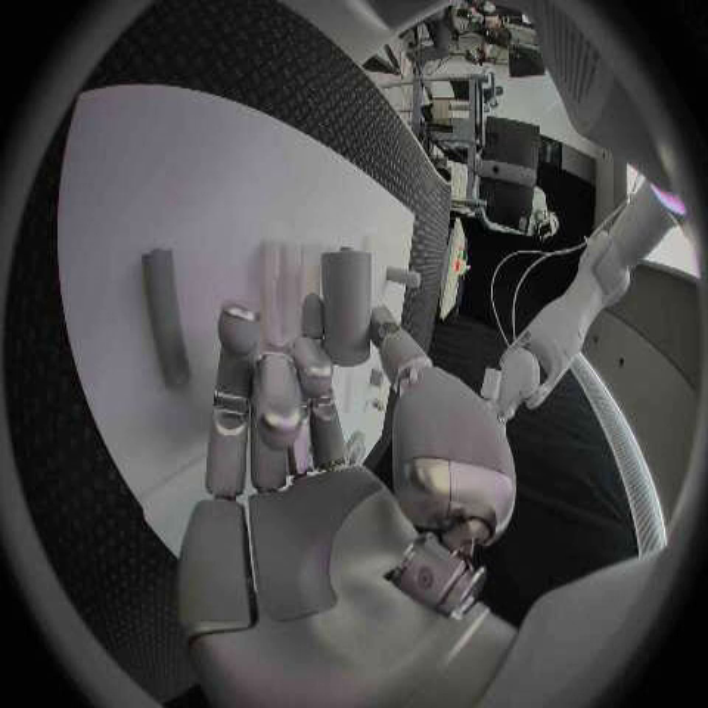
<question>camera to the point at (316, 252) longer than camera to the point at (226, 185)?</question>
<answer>yes</answer>
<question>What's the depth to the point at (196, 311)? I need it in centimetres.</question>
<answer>8.4</answer>
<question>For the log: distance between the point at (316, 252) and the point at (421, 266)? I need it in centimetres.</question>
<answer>31.1</answer>
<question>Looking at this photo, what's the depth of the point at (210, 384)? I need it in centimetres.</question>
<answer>9.9</answer>
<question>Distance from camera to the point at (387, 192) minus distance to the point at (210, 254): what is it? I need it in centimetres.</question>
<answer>12.3</answer>
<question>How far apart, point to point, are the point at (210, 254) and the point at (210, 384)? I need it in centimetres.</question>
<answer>5.9</answer>
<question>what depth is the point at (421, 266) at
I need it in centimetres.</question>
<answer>38.5</answer>
